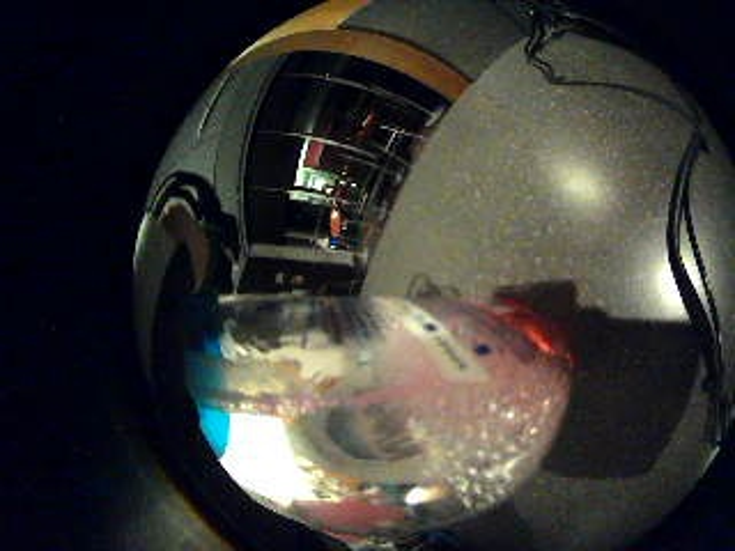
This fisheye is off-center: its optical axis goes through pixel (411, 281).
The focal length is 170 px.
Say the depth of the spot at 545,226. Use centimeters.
8.5 cm

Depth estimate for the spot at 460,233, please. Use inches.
5.8 in

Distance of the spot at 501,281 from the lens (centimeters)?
11.1 cm

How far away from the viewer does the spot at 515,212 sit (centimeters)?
10.3 cm

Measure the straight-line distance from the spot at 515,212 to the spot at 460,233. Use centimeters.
5.4 cm

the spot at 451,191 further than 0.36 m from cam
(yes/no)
No

